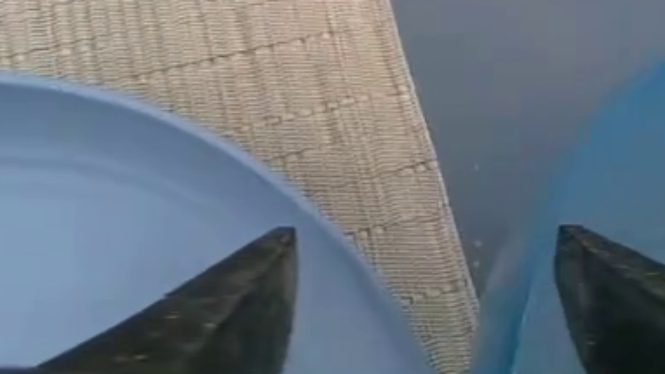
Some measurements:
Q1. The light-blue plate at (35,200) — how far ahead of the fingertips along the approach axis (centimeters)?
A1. 2.7 cm.

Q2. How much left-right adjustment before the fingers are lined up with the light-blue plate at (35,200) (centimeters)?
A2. Left by 9.5 cm.

